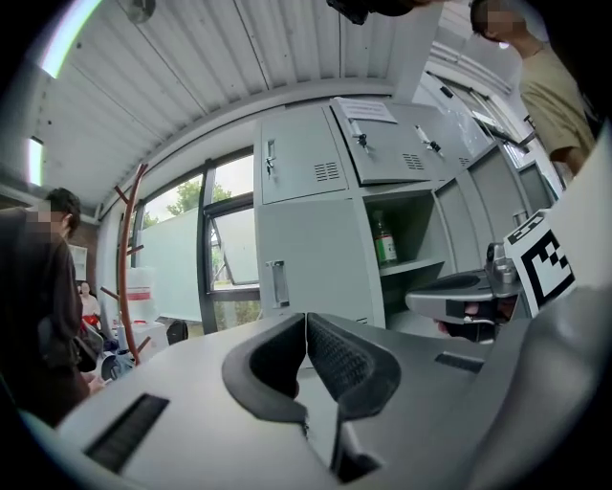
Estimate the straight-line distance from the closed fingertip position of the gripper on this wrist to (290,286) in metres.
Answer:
0.224

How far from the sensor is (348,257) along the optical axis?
35.3 cm

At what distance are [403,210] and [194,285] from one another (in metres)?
1.906

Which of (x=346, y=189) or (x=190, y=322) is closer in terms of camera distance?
(x=346, y=189)

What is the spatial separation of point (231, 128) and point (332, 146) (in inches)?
55.40

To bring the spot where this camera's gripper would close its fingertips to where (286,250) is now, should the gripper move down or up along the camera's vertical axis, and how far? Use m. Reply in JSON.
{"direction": "up", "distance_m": 0.035}

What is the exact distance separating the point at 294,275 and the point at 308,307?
0.083 m

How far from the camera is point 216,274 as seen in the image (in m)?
1.341

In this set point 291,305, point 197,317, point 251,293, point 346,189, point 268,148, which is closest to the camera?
point 291,305

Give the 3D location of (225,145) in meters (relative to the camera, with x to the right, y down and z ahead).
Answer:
(-0.910, -1.101, 1.346)

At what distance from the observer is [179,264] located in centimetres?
139.2

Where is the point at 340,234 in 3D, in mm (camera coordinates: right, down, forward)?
(90, -20, 363)

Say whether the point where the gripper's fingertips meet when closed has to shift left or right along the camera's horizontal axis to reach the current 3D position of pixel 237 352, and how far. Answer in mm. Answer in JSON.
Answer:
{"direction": "left", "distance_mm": 39}

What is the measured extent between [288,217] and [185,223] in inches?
69.75

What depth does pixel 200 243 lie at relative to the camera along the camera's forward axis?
125.8cm

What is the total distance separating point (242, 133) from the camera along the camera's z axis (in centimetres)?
125.3

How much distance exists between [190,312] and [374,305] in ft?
6.203

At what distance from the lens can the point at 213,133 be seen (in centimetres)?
118.4

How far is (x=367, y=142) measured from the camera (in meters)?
0.384

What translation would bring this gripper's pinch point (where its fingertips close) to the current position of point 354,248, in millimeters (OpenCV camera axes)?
(117, -39, 249)

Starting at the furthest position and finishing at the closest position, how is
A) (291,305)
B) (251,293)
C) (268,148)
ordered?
(251,293) → (268,148) → (291,305)

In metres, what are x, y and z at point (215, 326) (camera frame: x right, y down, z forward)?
(-0.919, 0.864, 1.226)

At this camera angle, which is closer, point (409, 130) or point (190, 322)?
point (409, 130)

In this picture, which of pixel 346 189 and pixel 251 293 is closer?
pixel 346 189

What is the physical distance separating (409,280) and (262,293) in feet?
2.231

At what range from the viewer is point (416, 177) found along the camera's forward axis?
363mm

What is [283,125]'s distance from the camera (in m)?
0.477
